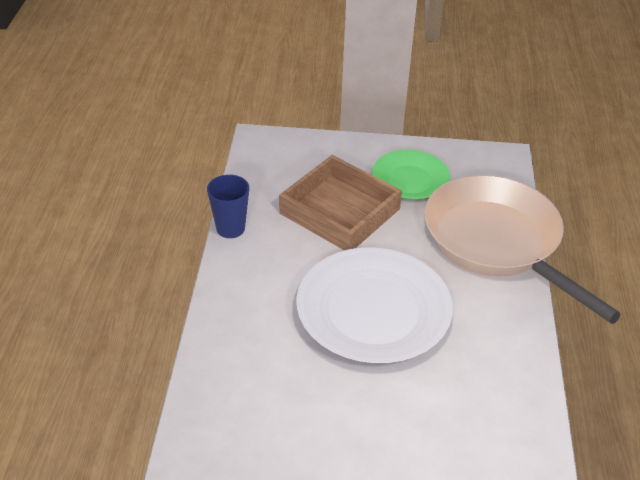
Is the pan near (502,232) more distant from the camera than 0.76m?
yep
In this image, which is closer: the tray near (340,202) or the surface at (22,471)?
the tray near (340,202)
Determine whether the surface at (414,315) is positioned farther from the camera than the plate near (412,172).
nope
